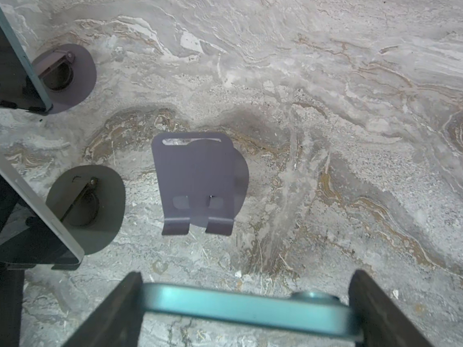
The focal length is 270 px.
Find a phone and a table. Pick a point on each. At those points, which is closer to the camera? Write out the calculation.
Phone: pixel (210, 303), depth ≈ 7.9 cm
Table: pixel (380, 61), depth ≈ 32.0 cm
Comparison: 7.9 < 32.0
Answer: phone
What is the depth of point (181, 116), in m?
0.305
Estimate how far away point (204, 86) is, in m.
0.316
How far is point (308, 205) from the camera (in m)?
0.273
